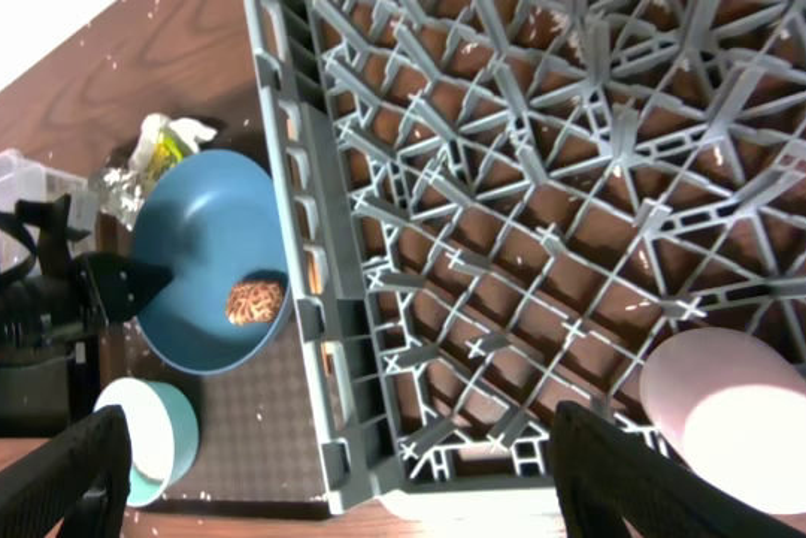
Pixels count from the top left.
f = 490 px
Query: Is it true that the light blue cup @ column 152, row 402 is anywhere but the left half of the image?
Result: no
Query: Viewing the camera frame correctly, on which side of the gripper is the light blue cup, left or right?
Result: left
Query: Does the blue dish @ column 206, row 224 fall inside the right half of the frame?
Result: no
